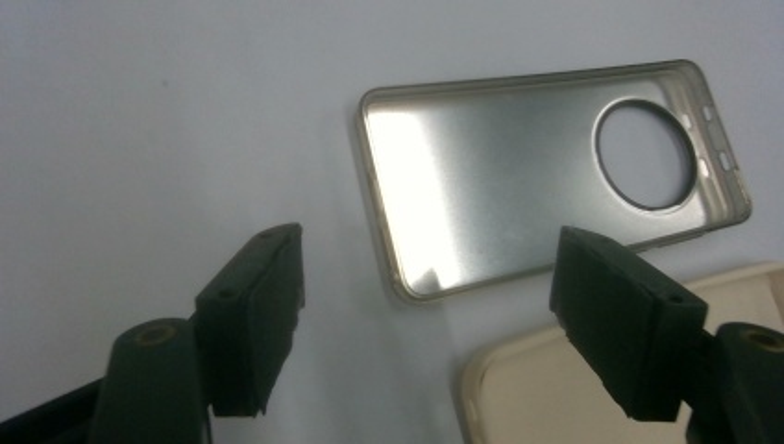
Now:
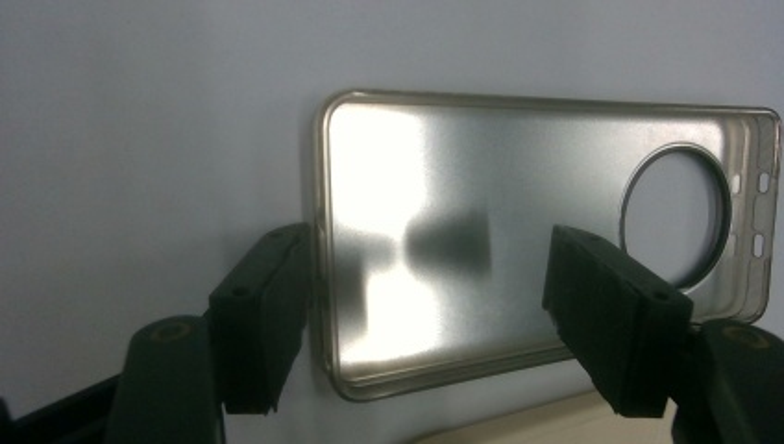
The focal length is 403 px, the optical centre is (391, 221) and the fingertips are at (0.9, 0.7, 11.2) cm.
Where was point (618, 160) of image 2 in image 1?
[579, 118]
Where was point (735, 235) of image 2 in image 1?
[703, 159]
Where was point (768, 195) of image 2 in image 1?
[714, 121]
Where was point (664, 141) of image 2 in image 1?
[611, 100]
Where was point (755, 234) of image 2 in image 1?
[718, 153]
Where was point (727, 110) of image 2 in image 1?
[652, 66]
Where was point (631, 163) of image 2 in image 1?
[590, 120]
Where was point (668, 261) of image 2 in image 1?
[656, 190]
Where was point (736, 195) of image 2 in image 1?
[691, 128]
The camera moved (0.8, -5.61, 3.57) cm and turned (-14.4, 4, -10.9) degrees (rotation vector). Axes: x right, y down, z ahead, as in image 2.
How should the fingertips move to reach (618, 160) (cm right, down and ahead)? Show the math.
Match in image 1: (579, 118)
Lens distortion: small
Corrected for the turn = (579, 118) rotated by (14.4, -4, 10.9) degrees = (587, 45)
Disparity in y = 45 - 160 = -115 px
Pixels from centre = 45 - 221 = -176 px
Depth = (focal length * move down - pixels from centre * move ahead) / disparity = (403 * (-5.61) - (-176) * 3.57) / (-115) = (-2260.83 - (-628.32)) / (-115) = -1632.51 / (-115) = 14.2 cm
Right of the camera = (x - centre x) * depth / focal length = (618 - 391) * 14.2 / 403 = 8.0 cm
Down from the camera = (y - centre y) * depth / focal length = (160 - 221) * 14.2 / 403 = -2.1 cm
From the fingertips = (right, down, depth) - fingertips = (8.0, -2.1, 14.2) - (0.9, 0.7, 11.2) = (7.1, -2.8, 3.0) cm
Between the fingers? no
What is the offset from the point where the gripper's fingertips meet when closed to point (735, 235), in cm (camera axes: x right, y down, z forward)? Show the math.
Match in image 1: (703, 159)
Lens distortion: small
Corrected for the turn = (703, 159) rotated by (14.4, -4, 10.9) degrees = (690, 116)
Disparity in y = 116 - 235 = -119 px
Pixels from centre = 116 - 221 = -105 px
Depth = (focal length * move down - pixels from centre * move ahead) / disparity = (403 * (-5.61) - (-105) * 3.57) / (-119) = (-2260.83 - (-374.85)) / (-119) = -1885.98 / (-119) = 15.8 cm
Right of the camera = (x - centre x) * depth / focal length = (735 - 391) * 15.8 / 403 = 13.5 cm
Down from the camera = (y - centre y) * depth / focal length = (235 - 221) * 15.8 / 403 = 0.5 cm
From the fingertips = (right, down, depth) - fingertips = (13.5, 0.5, 15.8) - (0.9, 0.7, 11.2) = (12.6, -0.2, 4.6) cm
Between the fingers? no
